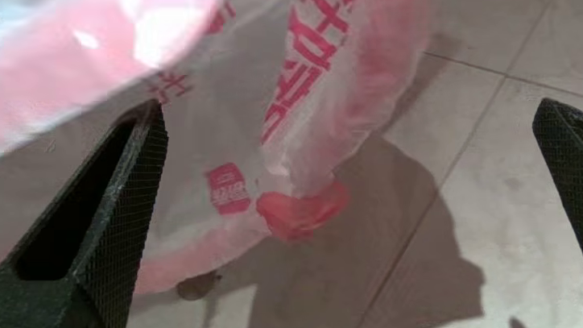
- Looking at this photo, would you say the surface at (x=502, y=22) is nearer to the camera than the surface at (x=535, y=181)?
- No.
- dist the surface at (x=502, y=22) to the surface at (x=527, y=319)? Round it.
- 43 centimetres.
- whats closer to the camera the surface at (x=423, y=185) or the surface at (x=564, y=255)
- The surface at (x=564, y=255).
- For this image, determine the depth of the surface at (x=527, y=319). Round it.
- 53 centimetres.
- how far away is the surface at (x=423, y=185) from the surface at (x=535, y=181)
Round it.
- 13 centimetres.
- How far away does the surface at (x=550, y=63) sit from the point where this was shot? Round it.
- 67 centimetres.
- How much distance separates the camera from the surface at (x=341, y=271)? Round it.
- 64 centimetres.
